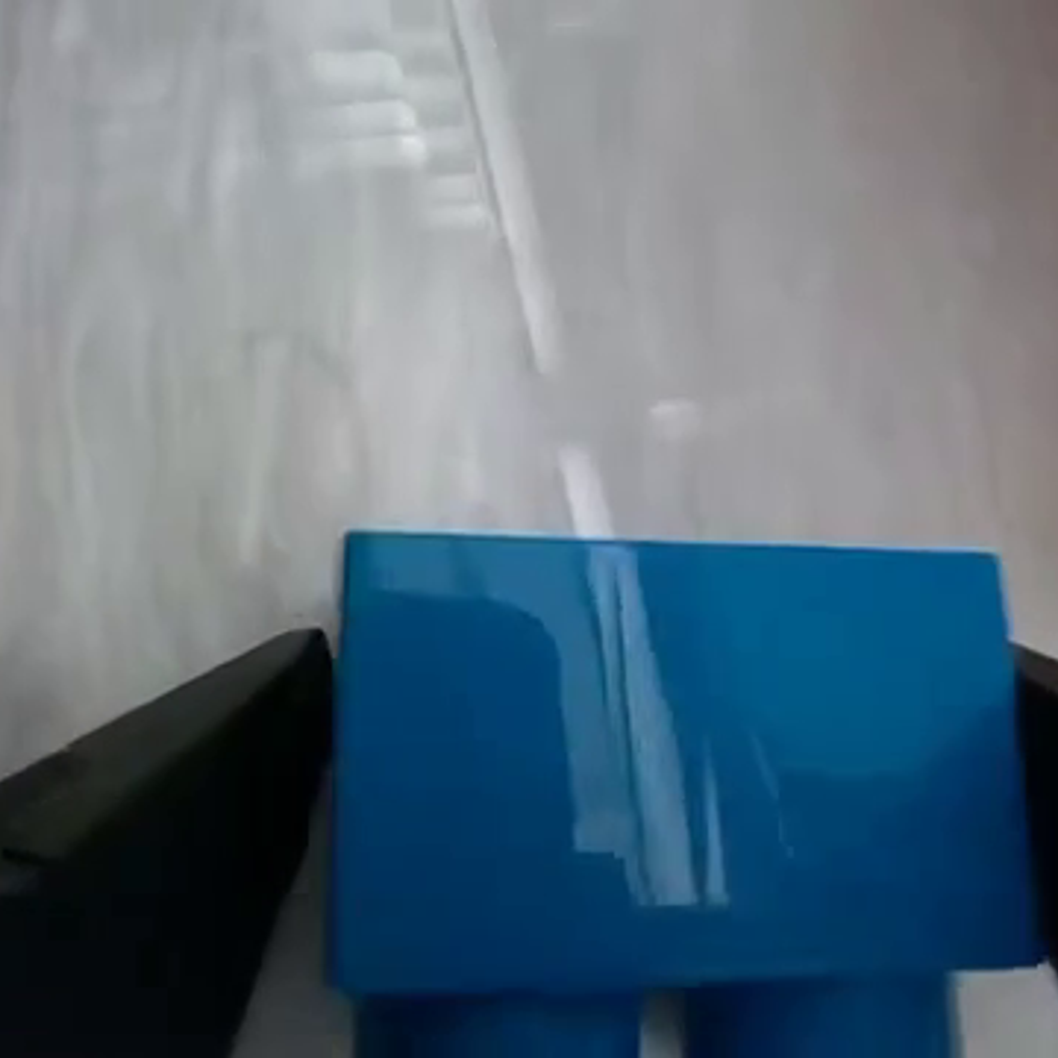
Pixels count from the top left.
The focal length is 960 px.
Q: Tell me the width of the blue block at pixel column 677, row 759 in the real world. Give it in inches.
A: Around 1.4in.
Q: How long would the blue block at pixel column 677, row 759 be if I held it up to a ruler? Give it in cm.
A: Around 6.1cm.
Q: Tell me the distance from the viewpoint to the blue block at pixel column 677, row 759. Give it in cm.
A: Around 8.0cm.
